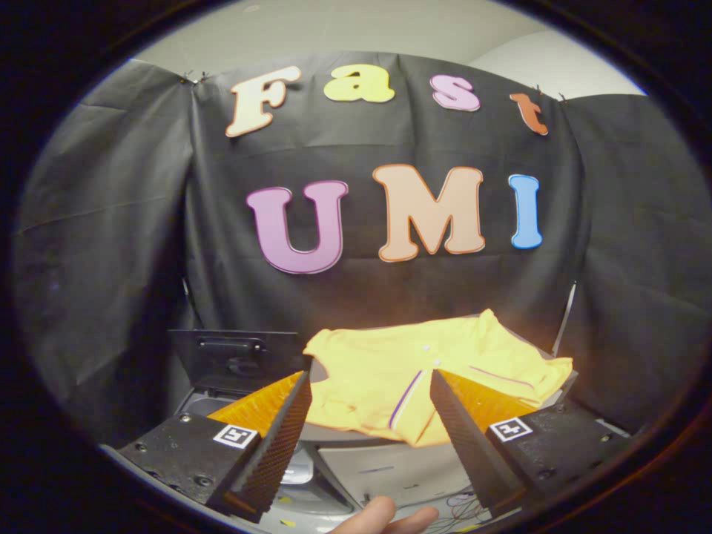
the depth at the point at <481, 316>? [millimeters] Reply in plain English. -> Relative to the camera, the point at <481, 316> sits at a depth of 392mm.
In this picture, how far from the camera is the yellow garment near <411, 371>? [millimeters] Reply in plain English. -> The camera's distance to the yellow garment near <411, 371> comes out to 277mm.
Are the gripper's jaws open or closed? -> The gripper's jaws are open.
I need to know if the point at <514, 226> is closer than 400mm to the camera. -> Nope
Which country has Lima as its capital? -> Peru
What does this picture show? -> A two-jawed gripper faces a yellow garment in front of a black cloth backdrop with colourful letters spelling "Fast UMI".
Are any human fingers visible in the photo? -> Yes, some fingers can be seen at the bottom edge.
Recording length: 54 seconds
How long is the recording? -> 54 seconds
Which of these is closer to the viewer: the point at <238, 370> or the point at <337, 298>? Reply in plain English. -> Comparing the point at <238, 370> and the point at <337, 298>, the smaller distance from the camera belongs to the point at <238, 370>.
